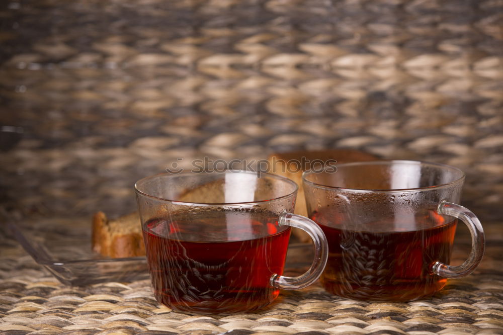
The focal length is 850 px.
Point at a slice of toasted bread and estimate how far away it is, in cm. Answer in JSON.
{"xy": [117, 236], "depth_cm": 55.2}
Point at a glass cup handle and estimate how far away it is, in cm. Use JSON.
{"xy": [475, 241], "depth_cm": 47.0}
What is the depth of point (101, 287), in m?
0.513
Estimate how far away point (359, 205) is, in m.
0.478
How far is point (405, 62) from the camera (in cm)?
64.6
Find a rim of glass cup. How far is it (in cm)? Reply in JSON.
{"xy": [387, 162], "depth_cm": 53.6}
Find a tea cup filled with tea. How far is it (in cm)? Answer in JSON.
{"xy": [222, 240], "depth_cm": 46.1}
